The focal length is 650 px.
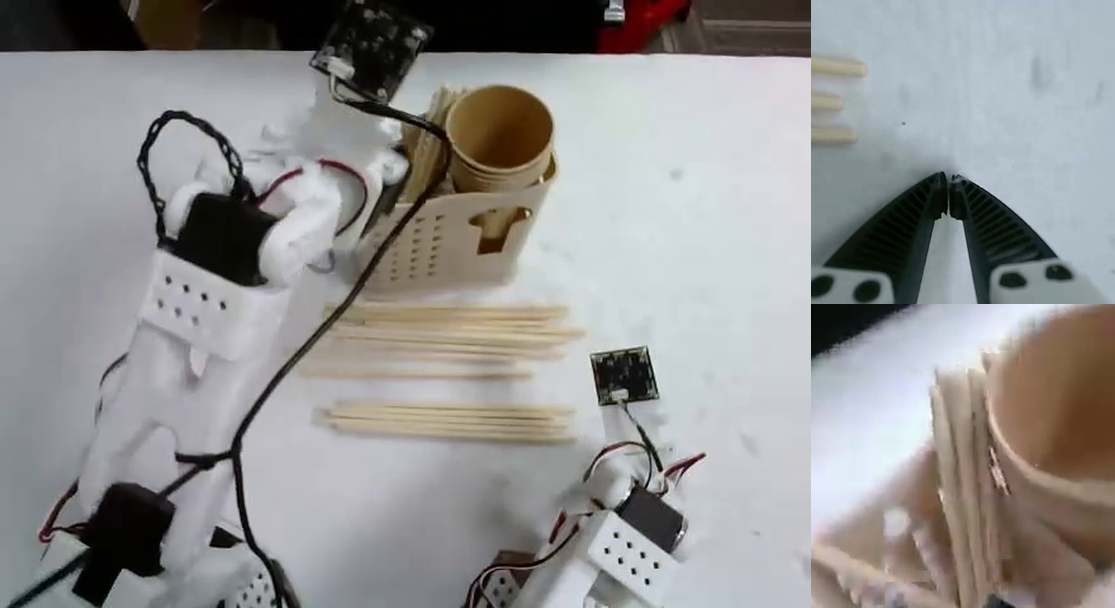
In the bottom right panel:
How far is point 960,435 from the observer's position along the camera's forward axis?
0.694ft

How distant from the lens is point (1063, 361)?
23.3 cm

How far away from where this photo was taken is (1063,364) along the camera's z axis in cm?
23.4

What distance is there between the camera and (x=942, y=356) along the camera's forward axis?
17.77 inches

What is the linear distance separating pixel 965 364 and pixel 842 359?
0.290ft

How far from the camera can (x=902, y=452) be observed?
0.411 m

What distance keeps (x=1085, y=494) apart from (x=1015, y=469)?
2.2 centimetres

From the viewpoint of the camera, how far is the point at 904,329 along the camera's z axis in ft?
1.544

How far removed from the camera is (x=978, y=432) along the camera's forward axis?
215mm

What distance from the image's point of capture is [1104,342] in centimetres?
23.0

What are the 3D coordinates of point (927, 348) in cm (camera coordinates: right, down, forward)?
(-2.5, -7.5, 45.8)

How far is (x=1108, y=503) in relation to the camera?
0.624 ft

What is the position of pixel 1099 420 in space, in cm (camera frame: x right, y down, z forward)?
(5.2, -1.3, 25.4)

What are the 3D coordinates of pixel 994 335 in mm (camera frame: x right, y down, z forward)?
(21, -83, 457)
